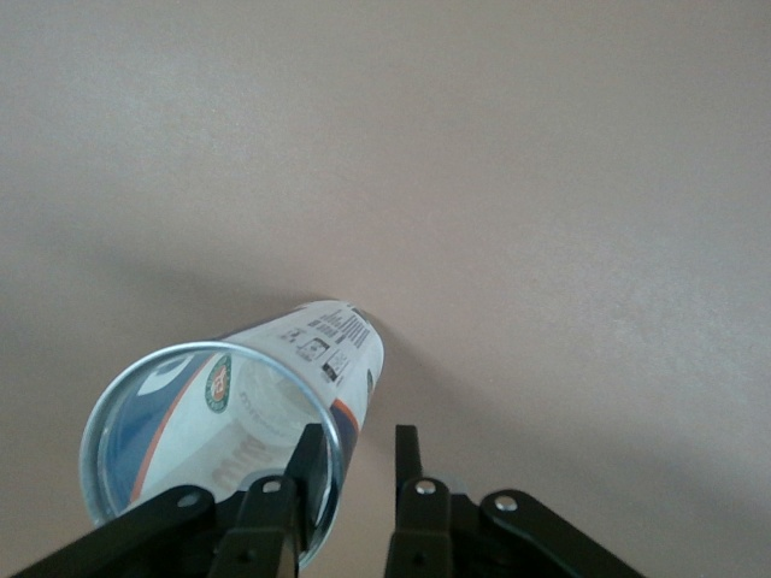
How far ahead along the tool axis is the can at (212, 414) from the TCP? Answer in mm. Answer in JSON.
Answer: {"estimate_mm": 29}
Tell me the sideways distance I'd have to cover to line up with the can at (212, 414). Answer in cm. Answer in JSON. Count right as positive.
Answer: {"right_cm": -6.3}
